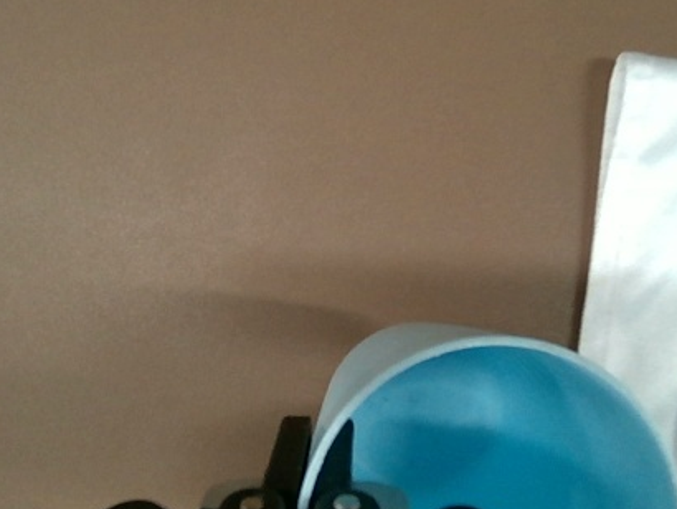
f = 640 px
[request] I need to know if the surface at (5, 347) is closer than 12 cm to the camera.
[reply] No
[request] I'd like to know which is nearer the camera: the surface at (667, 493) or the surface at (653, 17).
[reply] Should be the surface at (667, 493).
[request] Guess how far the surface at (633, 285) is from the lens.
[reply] The surface at (633, 285) sits about 23.8 cm away.
